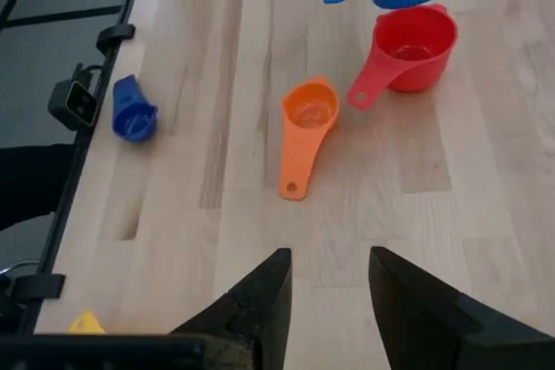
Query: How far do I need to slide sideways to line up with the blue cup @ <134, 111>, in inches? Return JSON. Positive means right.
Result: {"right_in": -8.2}
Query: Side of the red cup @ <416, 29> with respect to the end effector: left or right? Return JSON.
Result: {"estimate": "right"}
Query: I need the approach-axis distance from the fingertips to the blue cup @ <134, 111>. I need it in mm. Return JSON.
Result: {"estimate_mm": 350}
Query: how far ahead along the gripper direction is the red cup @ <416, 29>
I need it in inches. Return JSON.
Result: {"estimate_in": 13.6}
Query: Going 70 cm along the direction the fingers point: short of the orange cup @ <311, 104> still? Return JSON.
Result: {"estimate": false}
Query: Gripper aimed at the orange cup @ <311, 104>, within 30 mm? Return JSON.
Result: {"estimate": true}
